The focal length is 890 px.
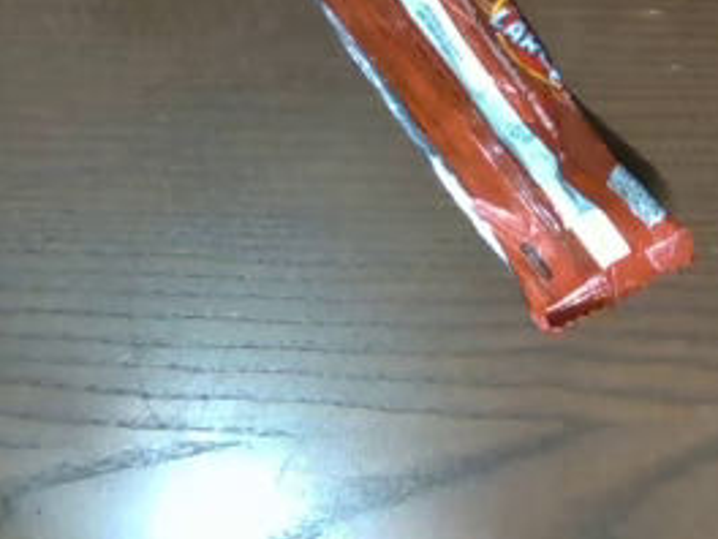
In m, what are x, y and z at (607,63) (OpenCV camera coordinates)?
(0.073, -0.061, 0.261)

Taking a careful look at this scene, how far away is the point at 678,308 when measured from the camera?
0.934 ft

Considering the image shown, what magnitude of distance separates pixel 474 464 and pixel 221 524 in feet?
0.268

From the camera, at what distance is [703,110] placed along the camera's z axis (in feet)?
0.885

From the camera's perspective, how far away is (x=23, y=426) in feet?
0.846

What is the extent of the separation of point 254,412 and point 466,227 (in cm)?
8.5

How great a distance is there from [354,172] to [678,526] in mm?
164

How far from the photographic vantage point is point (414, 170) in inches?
10.18

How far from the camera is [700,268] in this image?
282mm

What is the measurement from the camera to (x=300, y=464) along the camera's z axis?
27.6 centimetres

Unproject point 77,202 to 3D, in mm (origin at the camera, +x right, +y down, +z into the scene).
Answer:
(-79, -19, 244)

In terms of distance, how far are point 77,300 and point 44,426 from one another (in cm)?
4.0

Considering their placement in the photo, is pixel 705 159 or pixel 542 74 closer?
pixel 542 74

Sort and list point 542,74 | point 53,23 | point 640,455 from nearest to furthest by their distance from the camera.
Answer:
1. point 53,23
2. point 542,74
3. point 640,455

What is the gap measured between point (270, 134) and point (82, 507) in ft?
0.416

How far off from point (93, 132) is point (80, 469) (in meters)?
0.102

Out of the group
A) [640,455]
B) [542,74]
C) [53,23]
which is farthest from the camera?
[640,455]

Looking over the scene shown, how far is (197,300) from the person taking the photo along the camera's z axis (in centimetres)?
25.7

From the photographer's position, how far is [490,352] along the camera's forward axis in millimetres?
277

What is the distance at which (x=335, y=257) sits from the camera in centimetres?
26.1

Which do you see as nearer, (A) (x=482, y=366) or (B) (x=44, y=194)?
(B) (x=44, y=194)

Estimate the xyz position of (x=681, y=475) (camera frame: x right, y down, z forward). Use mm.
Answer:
(105, 67, 300)

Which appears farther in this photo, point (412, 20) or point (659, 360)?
point (659, 360)
